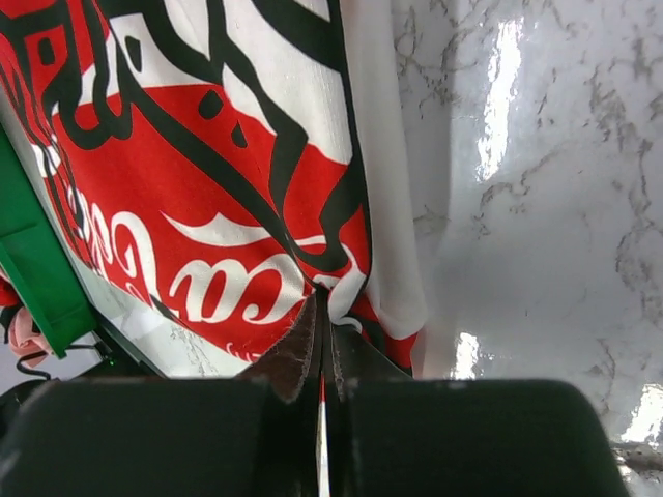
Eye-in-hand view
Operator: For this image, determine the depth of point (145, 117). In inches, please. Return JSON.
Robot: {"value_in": 5.8}
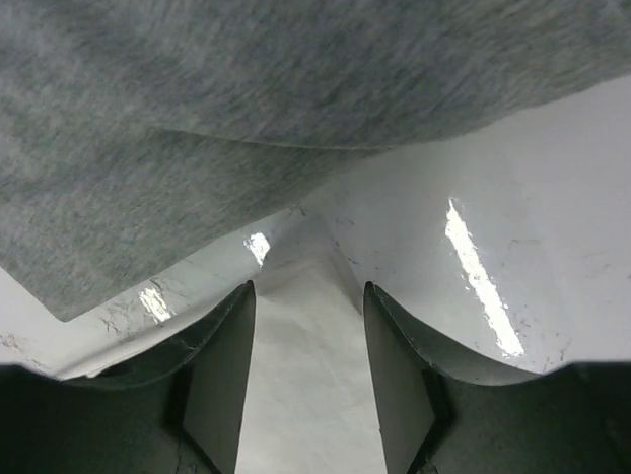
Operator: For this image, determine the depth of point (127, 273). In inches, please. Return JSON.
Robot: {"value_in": 5.8}
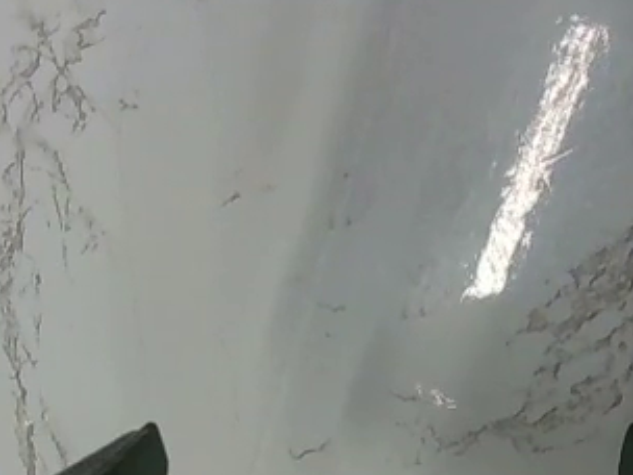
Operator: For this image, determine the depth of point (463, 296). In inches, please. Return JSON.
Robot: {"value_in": 6.3}
